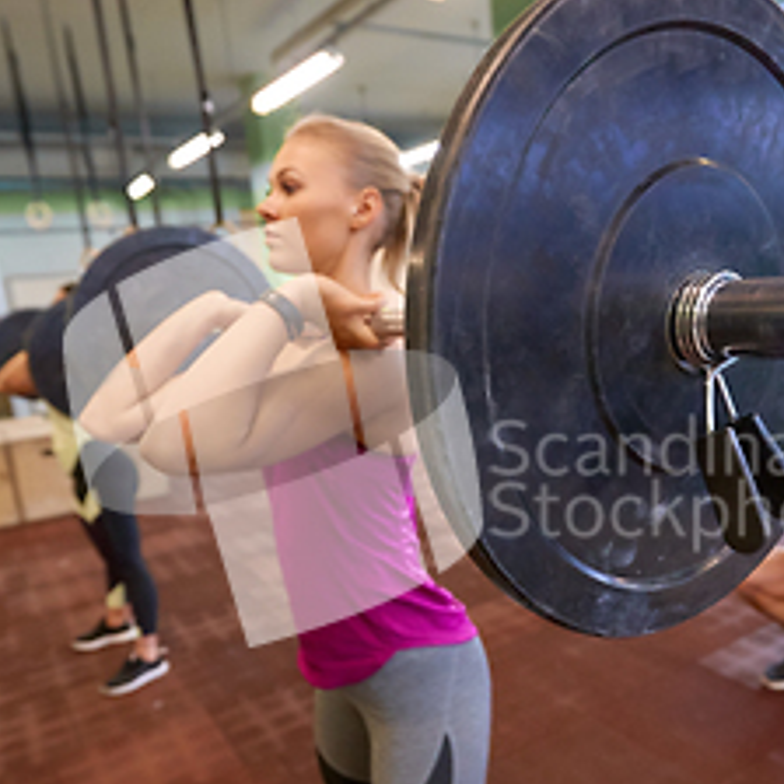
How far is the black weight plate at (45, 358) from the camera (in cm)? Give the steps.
Endpoints: (59, 299), (60, 414)
Real size ~ 35.4 cm
Size in the image = sqrt((60 - 59)**2 + (414 - 299)**2) = 115 px
Focal length ~ 750 px
Distance = focal length * real size / size in the image = 750 * 35.4 / 115 = 230.9 cm
